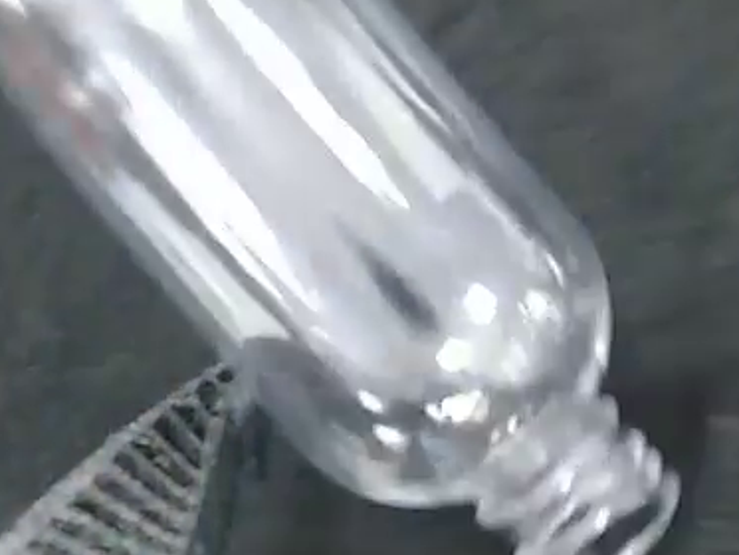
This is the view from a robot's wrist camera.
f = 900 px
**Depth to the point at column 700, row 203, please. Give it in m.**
0.116m.

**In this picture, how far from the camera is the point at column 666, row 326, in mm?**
120mm.

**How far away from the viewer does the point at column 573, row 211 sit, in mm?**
124mm.

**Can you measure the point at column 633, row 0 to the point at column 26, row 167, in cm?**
9.0cm.

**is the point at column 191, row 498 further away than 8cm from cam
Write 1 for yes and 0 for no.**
1

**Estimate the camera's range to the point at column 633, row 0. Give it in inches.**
4.5in.

